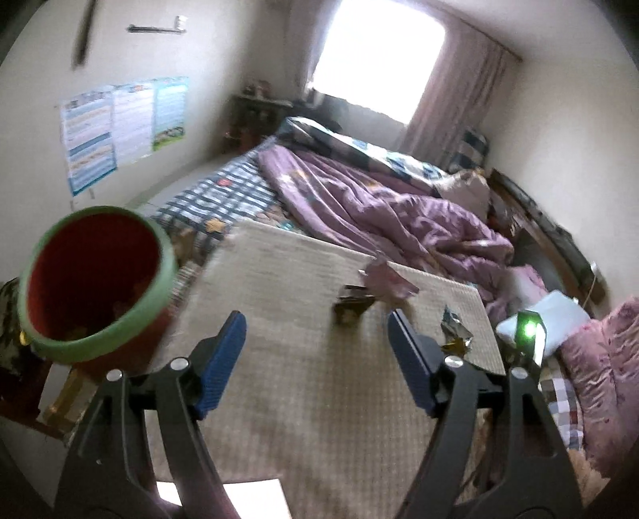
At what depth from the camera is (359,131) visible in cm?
258.6

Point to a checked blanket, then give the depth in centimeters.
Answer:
[224, 192], 107.5 centimeters

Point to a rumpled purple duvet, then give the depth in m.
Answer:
[380, 208], 1.073 m

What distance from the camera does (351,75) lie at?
2205 millimetres

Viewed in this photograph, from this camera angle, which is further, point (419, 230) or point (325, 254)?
point (419, 230)

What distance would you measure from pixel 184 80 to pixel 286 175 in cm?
128.3

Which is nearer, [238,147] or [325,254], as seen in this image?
[325,254]

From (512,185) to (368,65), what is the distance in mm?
1932

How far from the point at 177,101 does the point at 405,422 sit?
7.246ft

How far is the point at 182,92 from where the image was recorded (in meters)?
1.44

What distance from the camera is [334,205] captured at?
1.17 m

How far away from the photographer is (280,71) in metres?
2.26

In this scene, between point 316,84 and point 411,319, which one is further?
point 316,84

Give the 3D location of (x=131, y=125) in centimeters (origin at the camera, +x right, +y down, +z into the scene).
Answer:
(-123.3, -82.6, 111.2)

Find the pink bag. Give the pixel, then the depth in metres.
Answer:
(387,280), 0.309 metres

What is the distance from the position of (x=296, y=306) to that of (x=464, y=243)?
1.10 meters

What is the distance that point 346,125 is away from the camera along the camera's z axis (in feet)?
8.42

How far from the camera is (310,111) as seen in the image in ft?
7.58

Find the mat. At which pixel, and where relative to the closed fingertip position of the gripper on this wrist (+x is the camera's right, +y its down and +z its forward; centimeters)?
(304,399), offset (-1.4, 12.4, 9.7)

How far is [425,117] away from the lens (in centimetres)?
221.3

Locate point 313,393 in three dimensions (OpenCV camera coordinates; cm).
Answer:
(-0.4, 15.6, 23.6)
